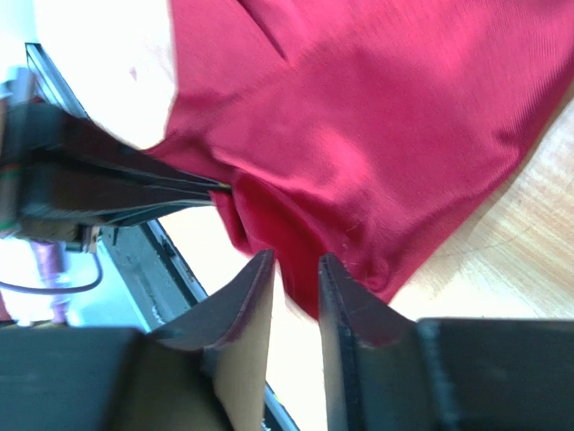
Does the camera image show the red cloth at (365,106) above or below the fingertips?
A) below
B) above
B
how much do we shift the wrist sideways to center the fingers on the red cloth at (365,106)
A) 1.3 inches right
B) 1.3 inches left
A
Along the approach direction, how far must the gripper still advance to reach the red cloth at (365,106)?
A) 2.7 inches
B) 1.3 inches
A
